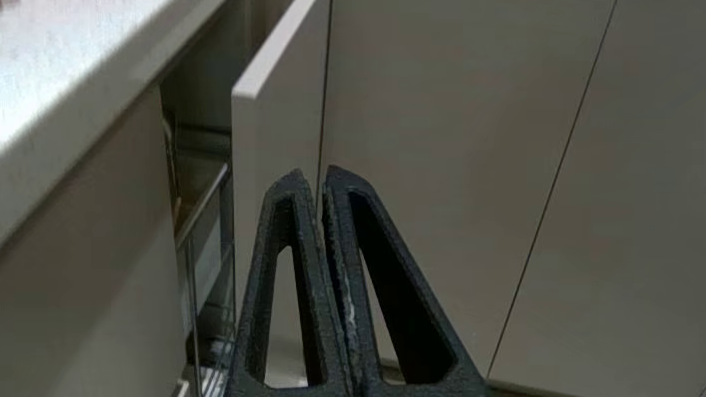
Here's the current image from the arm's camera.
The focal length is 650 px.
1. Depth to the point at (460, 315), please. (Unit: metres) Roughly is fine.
1.07
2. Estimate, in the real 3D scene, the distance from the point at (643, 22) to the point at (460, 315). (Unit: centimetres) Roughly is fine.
51
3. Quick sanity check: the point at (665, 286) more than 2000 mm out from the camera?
No.
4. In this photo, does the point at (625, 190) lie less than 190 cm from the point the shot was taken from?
Yes.
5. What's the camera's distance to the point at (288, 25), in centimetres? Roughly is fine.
59
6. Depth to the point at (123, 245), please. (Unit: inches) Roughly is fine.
18
